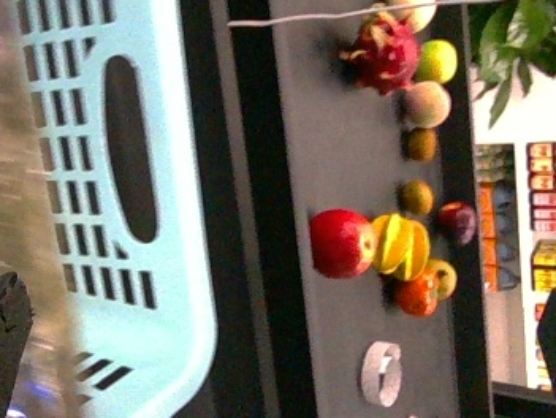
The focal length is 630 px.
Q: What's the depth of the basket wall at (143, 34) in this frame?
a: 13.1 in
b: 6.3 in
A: a
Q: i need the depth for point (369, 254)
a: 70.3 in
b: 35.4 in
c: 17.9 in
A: b
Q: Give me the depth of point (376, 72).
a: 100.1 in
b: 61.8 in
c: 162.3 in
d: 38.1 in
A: d
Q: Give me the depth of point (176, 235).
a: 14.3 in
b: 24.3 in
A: a
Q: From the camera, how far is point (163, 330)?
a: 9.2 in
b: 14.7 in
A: b
